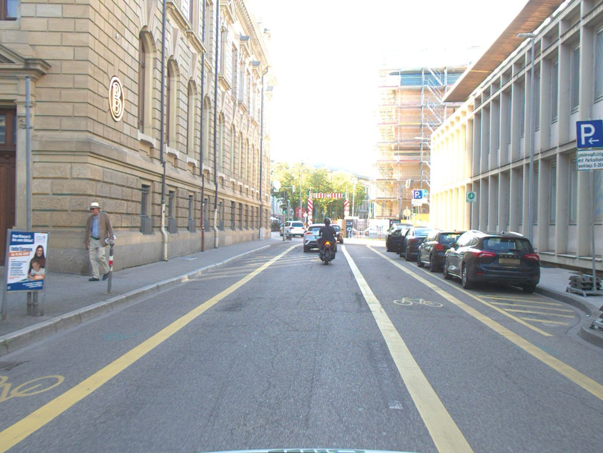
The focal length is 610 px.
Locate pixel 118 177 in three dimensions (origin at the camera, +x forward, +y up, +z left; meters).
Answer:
(17.39, 1.34, 5.29)

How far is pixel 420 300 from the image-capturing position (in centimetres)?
1260

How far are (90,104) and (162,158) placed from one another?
676 centimetres

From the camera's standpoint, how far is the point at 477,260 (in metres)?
15.3

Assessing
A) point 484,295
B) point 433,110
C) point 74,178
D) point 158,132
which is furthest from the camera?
point 433,110

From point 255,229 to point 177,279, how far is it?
34346mm

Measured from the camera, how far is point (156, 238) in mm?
21437

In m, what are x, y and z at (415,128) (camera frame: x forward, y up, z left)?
(70.76, 10.84, -13.20)

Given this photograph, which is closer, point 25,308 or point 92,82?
point 25,308

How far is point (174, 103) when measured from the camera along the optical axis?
25.0 metres

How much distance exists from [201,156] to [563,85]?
16057mm

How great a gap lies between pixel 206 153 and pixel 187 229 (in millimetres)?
6738

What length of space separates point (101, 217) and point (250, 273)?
5556 millimetres

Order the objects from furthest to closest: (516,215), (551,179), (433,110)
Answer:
1. (433,110)
2. (516,215)
3. (551,179)

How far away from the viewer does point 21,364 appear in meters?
6.68

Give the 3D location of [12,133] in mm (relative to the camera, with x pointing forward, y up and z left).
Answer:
(15742, 2325, 7586)

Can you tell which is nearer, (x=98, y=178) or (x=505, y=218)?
(x=98, y=178)

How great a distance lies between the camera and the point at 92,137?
15398 millimetres

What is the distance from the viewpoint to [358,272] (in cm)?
1915

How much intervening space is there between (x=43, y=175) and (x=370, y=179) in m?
60.0

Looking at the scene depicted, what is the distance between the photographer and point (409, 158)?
70803 millimetres

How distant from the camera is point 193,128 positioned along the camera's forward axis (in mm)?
28521
